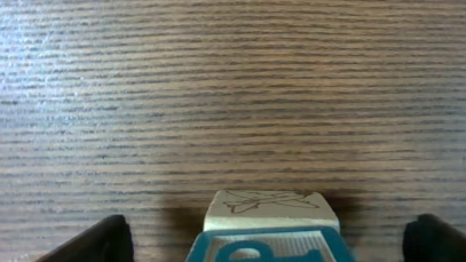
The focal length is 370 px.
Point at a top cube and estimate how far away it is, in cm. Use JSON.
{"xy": [244, 209], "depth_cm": 8.9}
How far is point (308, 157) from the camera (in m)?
0.112
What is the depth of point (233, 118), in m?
0.111
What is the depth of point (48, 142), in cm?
11.0
